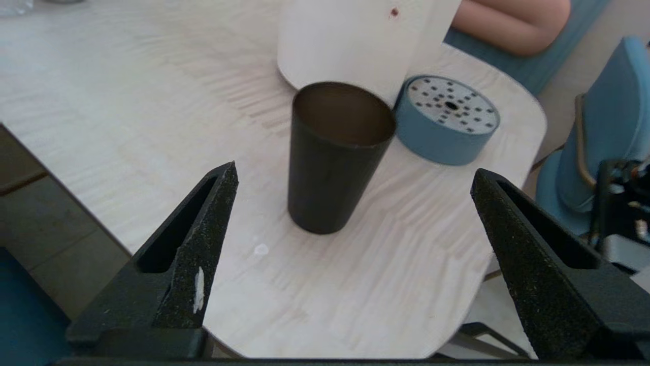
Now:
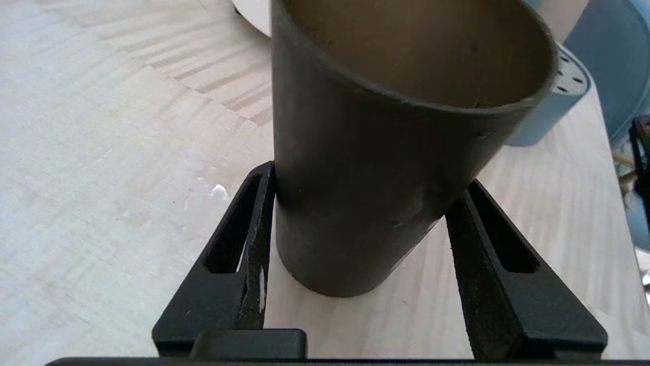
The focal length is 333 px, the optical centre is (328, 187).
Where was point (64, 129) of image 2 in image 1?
[183, 131]
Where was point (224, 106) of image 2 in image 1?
[262, 125]
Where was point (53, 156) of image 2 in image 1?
[178, 142]
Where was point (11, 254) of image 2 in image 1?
[161, 180]
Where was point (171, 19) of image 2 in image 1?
[242, 73]
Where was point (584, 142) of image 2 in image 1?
[505, 166]
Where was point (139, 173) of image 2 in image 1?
[215, 154]
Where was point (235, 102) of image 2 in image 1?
[269, 123]
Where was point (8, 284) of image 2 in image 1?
[160, 191]
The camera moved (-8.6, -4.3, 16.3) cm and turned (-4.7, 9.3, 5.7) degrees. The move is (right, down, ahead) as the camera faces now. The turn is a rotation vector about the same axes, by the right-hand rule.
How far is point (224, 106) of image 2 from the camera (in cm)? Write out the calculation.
Same point in image 1: (262, 125)
Lens distortion: small
Without the rotation = (262, 125) rotated by (4.7, -9.3, -5.7) degrees = (194, 103)
Disparity in x = 194 - 224 = -30 px
Pixels from centre = 194 - 328 = -134 px
Depth = (focal length * move right - pixels from centre * move ahead) / disparity = (333 * (-8.6) - (-134) * 16.3) / (-30) = (-2863.8 - (-2184.2)) / (-30) = -679.6 / (-30) = 22.7 cm
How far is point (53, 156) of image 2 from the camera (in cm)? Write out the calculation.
Same point in image 1: (178, 142)
Lens distortion: small
Without the rotation = (178, 142) rotated by (4.7, -9.3, -5.7) degrees = (99, 128)
Disparity in x = 99 - 53 = 46 px
Pixels from centre = 99 - 328 = -229 px
Depth = (focal length * move right - pixels from centre * move ahead) / disparity = (333 * (-8.6) - (-229) * 16.3) / 46 = (-2863.8 - (-3732.7)) / 46 = 868.9 / 46 = 18.9 cm
